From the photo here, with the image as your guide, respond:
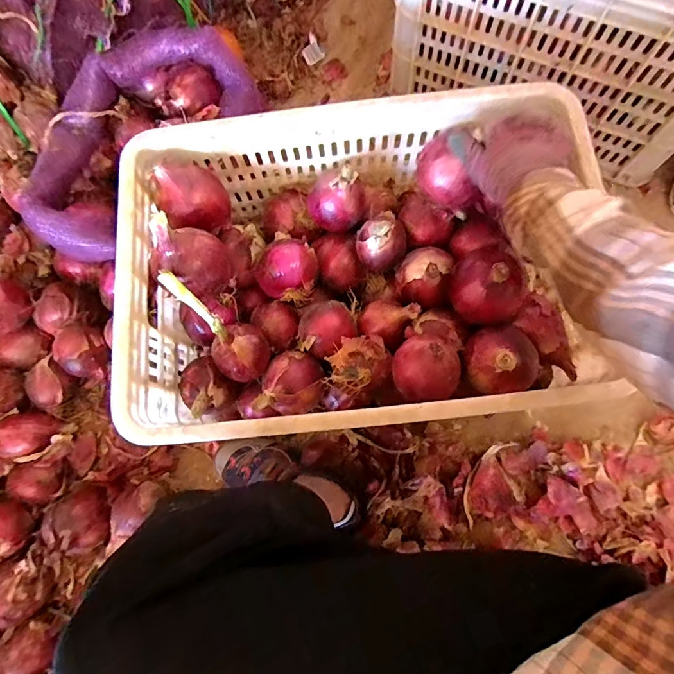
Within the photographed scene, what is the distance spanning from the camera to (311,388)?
20.19 inches

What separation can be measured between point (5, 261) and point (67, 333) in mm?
166

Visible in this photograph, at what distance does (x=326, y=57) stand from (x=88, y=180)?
524mm

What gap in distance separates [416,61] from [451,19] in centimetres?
9.8

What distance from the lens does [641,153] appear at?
68.2cm

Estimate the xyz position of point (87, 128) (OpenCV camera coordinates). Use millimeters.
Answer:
(-379, -317, 628)

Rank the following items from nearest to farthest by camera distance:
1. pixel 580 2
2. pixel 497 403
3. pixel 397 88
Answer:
pixel 497 403, pixel 580 2, pixel 397 88

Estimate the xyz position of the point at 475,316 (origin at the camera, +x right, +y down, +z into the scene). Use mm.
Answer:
(159, -24, 472)

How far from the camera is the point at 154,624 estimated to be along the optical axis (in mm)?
247

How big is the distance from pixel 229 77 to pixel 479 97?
15.12 inches

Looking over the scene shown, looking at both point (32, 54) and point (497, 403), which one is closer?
point (497, 403)

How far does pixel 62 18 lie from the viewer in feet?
2.104

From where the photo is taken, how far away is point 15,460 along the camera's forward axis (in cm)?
61.2

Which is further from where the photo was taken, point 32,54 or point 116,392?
point 32,54

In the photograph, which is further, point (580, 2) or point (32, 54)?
point (32, 54)

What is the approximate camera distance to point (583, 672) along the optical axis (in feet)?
0.702

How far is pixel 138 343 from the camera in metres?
0.445

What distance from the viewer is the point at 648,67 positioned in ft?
1.865

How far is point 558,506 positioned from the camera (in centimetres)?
59.5

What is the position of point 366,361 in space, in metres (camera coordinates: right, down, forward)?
(0.034, 0.028, 0.469)

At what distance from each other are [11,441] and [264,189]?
0.537m

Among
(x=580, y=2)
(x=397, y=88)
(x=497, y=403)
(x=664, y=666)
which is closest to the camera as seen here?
(x=664, y=666)

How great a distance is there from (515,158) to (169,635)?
469 mm
